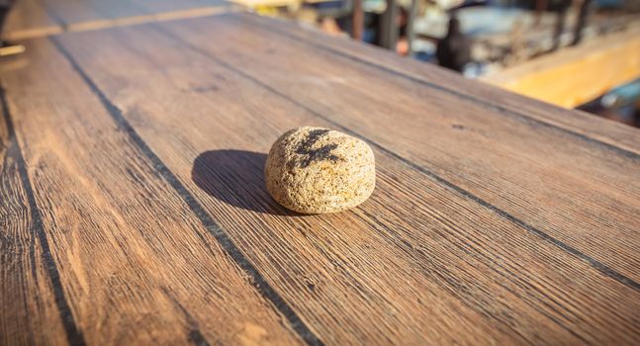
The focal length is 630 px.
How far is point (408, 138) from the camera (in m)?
0.452
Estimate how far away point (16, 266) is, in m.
0.327
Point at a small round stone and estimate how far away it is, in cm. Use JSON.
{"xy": [320, 170], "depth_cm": 35.7}
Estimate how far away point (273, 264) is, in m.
0.329
